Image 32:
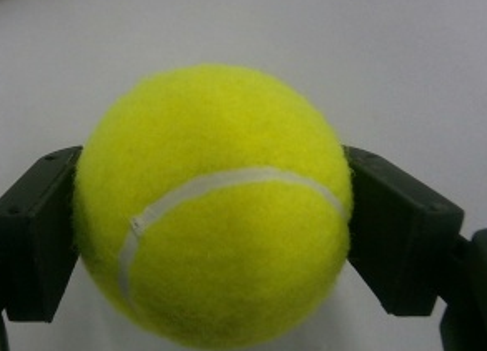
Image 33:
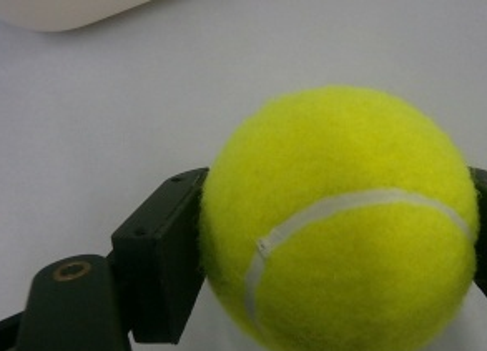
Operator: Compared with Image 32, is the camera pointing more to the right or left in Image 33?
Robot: left
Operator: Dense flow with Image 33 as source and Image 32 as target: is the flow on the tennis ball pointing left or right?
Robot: left
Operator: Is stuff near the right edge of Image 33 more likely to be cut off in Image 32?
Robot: no
